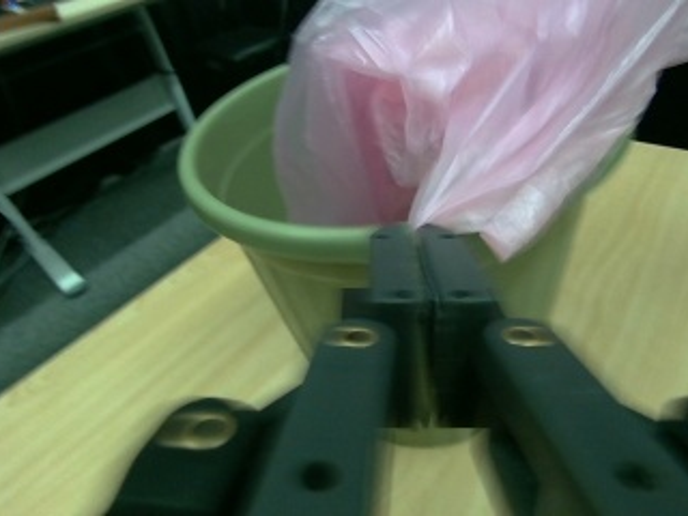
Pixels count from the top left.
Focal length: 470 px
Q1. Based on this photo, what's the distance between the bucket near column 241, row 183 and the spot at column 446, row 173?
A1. 0.18 m.

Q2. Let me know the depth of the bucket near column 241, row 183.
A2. 0.29 m.

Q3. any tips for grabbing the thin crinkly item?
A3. Pinch a bunched fold, lift slowly

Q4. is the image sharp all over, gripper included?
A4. No, it's soft overall and the nearest gripper parts are clearly blurred.

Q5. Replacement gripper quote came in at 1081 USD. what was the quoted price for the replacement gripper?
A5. 1081 USD

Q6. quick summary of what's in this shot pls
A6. A dark two-fingered gripper is in front of a green bucket on a light wood surface, with a translucent pinkish plastic bag at the bucket's opening.

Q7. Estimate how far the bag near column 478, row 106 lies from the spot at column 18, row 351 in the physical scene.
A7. 1.67 m.

